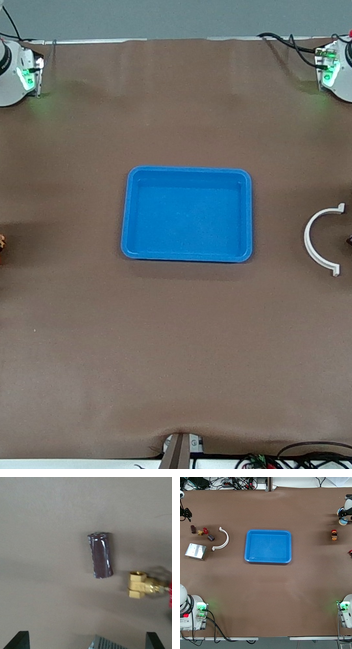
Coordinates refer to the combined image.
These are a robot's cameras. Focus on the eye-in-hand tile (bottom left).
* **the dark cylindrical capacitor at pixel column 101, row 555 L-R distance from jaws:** 1.2 centimeters to the right
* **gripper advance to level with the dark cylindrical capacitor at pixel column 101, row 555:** 11.4 centimeters
